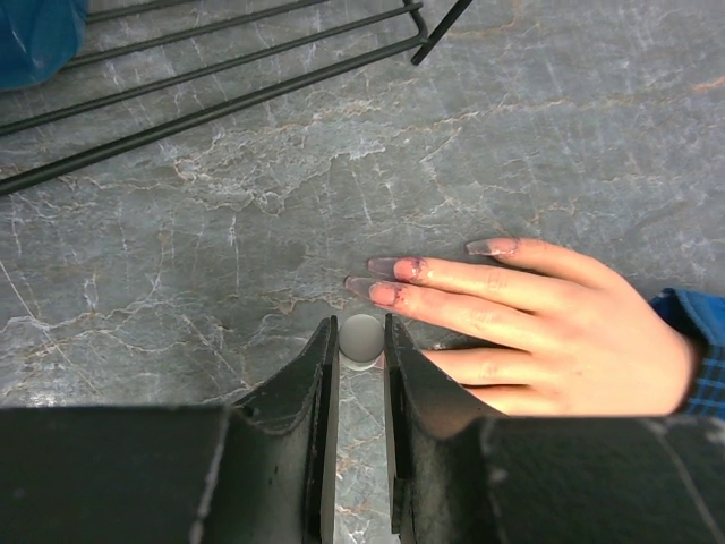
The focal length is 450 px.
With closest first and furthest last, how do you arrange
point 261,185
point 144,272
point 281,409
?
1. point 281,409
2. point 144,272
3. point 261,185

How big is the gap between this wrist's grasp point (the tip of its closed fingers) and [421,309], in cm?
5.1

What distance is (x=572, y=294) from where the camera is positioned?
0.684 ft

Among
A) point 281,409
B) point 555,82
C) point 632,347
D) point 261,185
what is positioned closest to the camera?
point 281,409

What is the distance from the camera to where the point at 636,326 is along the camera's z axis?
217 millimetres

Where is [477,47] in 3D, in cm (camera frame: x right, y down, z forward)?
(6.4, -13.3, 25.8)

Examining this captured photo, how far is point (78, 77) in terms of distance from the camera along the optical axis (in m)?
0.166

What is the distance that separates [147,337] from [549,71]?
0.276 meters

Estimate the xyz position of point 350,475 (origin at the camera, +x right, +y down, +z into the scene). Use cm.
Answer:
(-0.8, 8.5, 18.6)

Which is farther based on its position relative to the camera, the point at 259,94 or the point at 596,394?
the point at 596,394

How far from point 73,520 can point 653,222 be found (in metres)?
0.349

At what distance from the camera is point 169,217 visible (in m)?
0.173

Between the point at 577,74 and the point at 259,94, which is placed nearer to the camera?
the point at 259,94

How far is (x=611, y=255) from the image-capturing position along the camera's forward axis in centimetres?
27.7

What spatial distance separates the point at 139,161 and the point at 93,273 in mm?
47

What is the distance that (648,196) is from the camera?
0.304 meters

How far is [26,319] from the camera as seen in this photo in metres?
0.148

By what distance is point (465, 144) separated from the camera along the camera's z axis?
9.52 inches

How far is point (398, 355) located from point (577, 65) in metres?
0.278

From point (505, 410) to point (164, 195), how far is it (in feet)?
0.575

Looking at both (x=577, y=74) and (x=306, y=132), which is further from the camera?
(x=577, y=74)

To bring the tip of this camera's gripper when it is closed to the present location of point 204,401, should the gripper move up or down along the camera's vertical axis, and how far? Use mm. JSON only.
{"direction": "down", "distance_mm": 30}

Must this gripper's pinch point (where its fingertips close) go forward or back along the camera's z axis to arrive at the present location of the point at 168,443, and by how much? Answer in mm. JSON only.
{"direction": "back", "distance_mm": 116}

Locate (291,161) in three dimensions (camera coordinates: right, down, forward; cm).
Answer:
(-3.4, -5.0, 19.8)

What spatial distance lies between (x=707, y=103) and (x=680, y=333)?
0.239 metres

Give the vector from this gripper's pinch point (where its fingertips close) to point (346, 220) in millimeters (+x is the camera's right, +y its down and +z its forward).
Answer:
(-9, -43, 55)

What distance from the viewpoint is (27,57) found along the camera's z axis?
141mm
